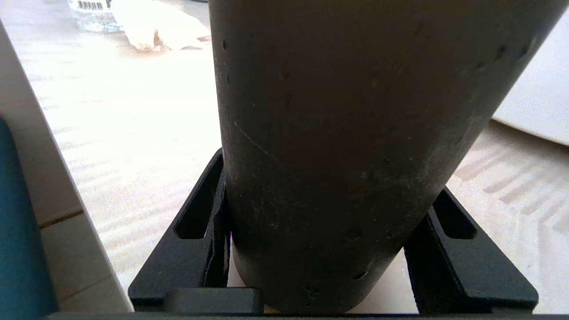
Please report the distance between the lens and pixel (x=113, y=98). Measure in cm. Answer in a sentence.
The depth of pixel (x=113, y=98) is 26.3 cm.
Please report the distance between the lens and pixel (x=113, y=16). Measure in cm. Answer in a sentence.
The depth of pixel (x=113, y=16) is 38.4 cm.
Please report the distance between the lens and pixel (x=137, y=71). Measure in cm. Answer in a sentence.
The depth of pixel (x=137, y=71) is 32.0 cm.
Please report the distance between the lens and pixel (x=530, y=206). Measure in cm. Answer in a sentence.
The depth of pixel (x=530, y=206) is 18.9 cm.
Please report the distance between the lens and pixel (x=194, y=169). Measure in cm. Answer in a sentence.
The depth of pixel (x=194, y=169) is 18.9 cm.
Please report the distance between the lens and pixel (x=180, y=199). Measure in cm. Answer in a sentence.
The depth of pixel (x=180, y=199) is 16.6 cm.
